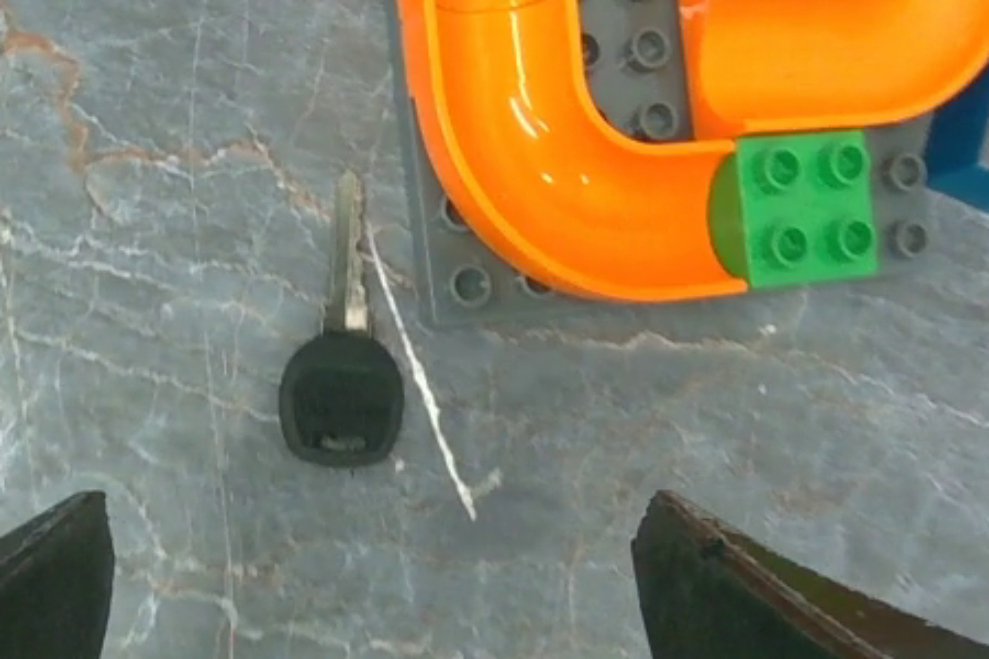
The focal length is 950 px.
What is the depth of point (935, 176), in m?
0.234
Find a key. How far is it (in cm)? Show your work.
Pixel: (339, 387)
Endpoints: (341, 176), (341, 466)
Size in the image = 466 - 176 = 290 px
Actual size: about 6.3 cm
Depth = focal length * actual size / size in the image = 950 * 6.3 / 290 = 20.6 cm
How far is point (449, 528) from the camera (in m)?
0.215
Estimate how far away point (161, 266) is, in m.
0.199
